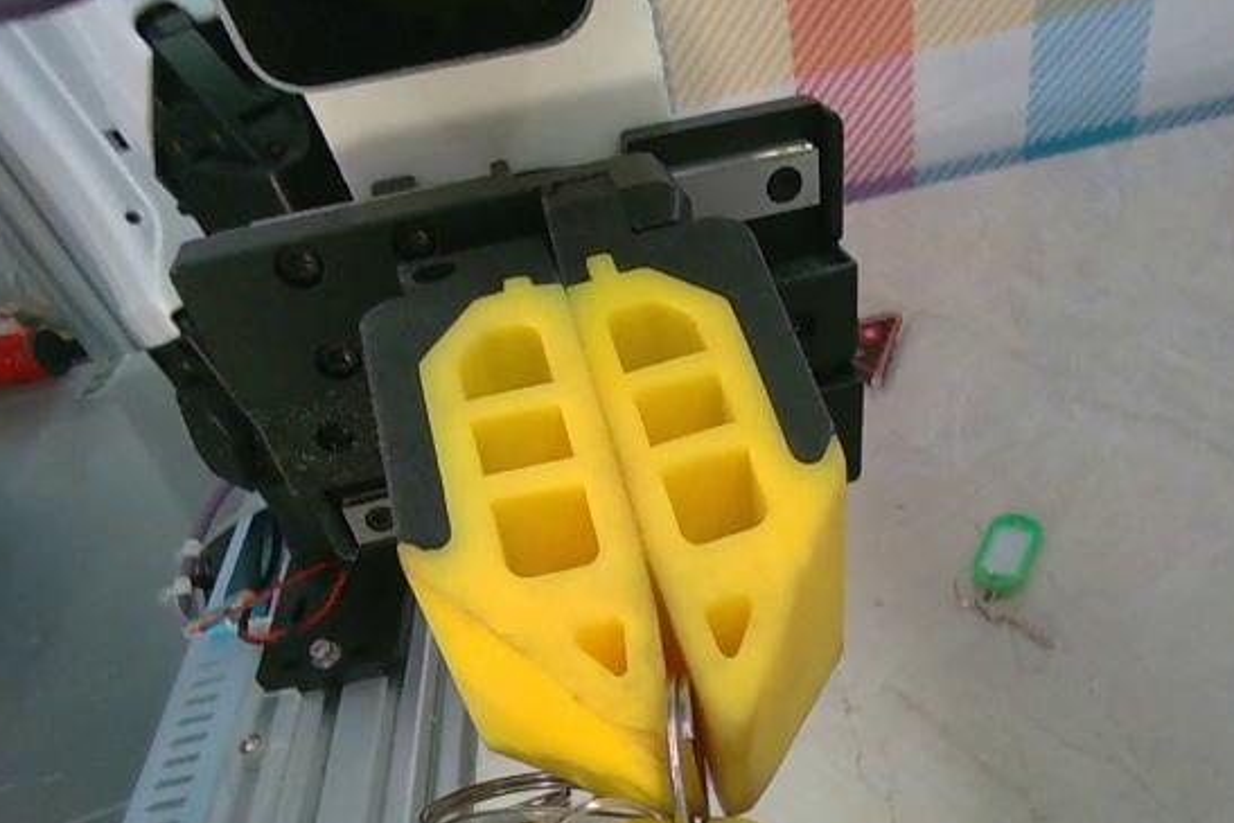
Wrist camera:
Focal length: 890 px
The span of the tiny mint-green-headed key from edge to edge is 2.3 cm.
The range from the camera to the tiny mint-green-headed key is 38.0 cm.
